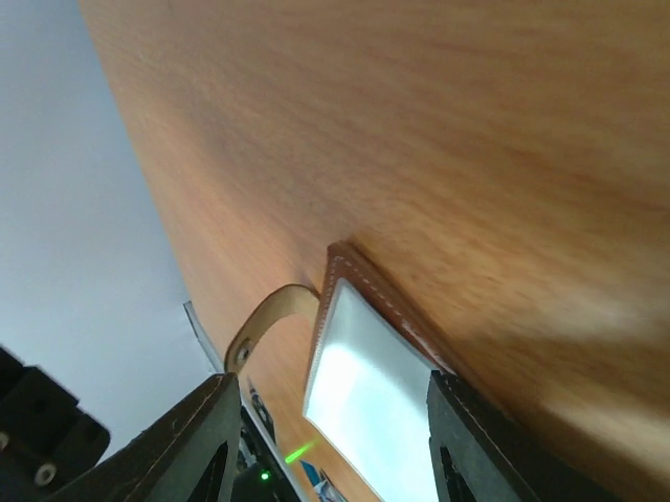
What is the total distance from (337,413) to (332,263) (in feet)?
0.215

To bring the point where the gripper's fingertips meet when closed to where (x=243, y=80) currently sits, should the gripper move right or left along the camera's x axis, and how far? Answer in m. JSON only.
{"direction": "left", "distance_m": 0.028}

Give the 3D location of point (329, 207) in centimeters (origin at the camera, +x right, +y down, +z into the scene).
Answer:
(-0.1, -1.1, 11.3)

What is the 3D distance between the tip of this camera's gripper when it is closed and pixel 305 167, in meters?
0.060

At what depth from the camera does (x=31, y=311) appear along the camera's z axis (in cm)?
54.3

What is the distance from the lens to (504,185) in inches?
2.44

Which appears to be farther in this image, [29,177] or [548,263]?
[29,177]

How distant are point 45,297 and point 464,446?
0.623 m

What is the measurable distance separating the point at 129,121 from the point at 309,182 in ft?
1.099

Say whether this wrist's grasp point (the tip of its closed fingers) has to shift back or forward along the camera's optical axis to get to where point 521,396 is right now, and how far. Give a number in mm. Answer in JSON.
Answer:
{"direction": "back", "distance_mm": 17}

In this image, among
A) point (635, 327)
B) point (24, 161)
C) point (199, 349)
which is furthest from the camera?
point (199, 349)

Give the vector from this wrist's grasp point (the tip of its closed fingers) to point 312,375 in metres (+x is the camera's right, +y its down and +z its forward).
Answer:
(-0.008, 0.015, 0.060)

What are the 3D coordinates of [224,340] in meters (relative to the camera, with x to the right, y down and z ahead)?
(-0.118, 0.101, 0.451)

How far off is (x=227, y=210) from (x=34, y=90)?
1.237 feet

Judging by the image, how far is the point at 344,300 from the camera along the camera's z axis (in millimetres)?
117

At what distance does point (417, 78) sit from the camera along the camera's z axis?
0.068 m

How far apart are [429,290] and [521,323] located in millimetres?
22

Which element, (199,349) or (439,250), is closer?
(439,250)

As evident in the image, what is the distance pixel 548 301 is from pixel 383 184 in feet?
0.130

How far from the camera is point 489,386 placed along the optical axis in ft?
0.280

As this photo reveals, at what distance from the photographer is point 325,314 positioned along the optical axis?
0.426ft

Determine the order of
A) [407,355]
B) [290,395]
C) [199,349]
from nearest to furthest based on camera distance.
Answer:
1. [407,355]
2. [290,395]
3. [199,349]

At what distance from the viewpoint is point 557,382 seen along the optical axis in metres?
0.069

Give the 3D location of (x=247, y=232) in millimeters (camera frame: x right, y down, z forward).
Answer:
(-40, -7, 194)

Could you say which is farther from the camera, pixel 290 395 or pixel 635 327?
pixel 290 395

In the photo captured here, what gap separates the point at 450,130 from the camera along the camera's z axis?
6.6 centimetres

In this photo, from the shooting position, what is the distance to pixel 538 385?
0.240ft
